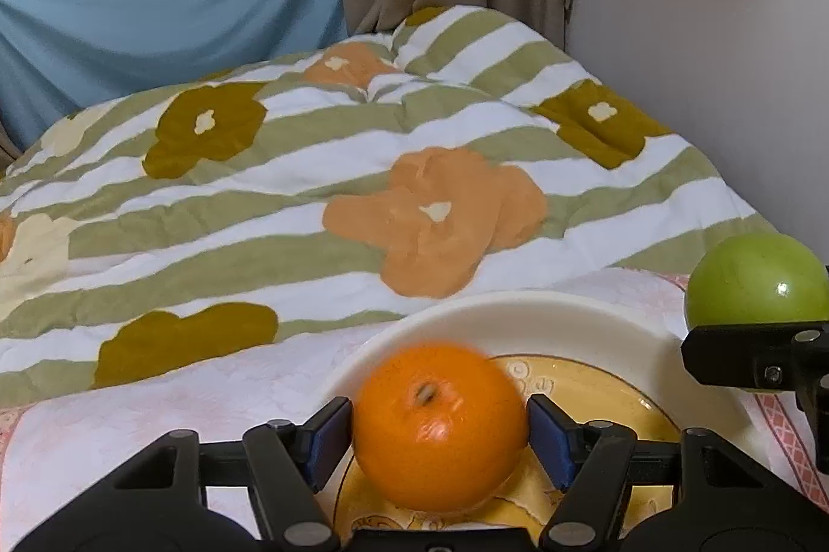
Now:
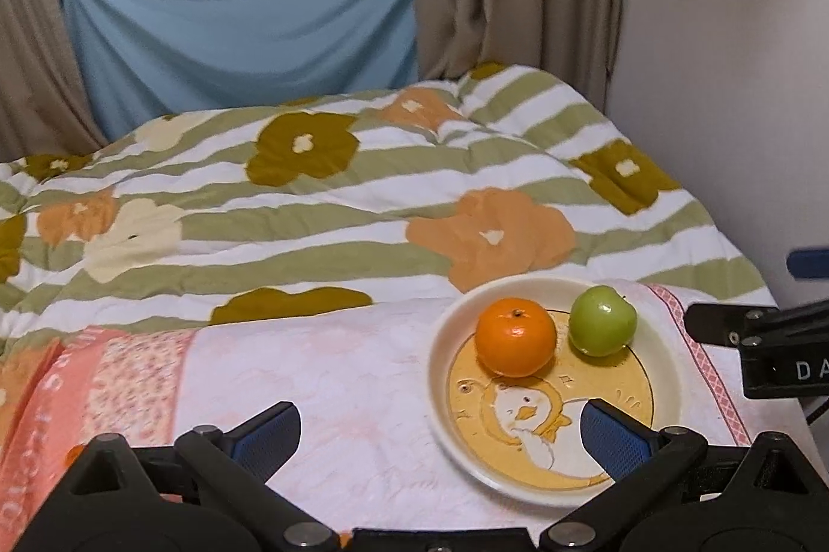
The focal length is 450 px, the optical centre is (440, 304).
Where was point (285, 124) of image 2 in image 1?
[187, 102]
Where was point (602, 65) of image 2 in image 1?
[559, 2]
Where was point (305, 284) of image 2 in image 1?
[201, 301]
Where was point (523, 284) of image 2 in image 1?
[465, 316]
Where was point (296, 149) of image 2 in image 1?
[198, 129]
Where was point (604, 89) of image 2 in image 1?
[563, 28]
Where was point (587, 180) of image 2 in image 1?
[554, 128]
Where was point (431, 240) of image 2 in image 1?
[357, 225]
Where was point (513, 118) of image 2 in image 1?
[458, 64]
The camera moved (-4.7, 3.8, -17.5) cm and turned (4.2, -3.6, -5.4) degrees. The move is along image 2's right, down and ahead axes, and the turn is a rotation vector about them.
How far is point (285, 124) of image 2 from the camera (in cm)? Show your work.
In image 1: (187, 102)
Lens distortion: too large to triangulate
Estimated depth ≈ 92.7 cm
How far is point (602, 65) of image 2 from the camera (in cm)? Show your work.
In image 1: (559, 2)
Lens distortion: too large to triangulate
Estimated depth ≈ 123.9 cm
